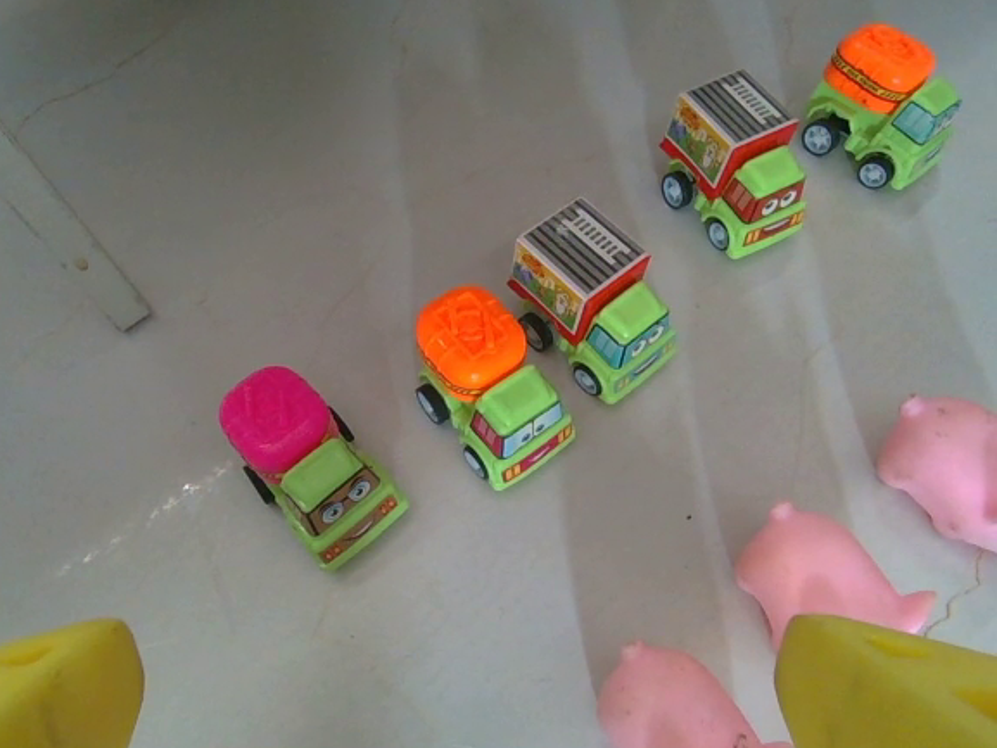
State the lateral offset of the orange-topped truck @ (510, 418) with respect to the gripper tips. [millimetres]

Right 15mm

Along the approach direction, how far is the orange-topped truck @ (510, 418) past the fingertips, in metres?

0.088m

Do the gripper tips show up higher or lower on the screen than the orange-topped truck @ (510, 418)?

Lower

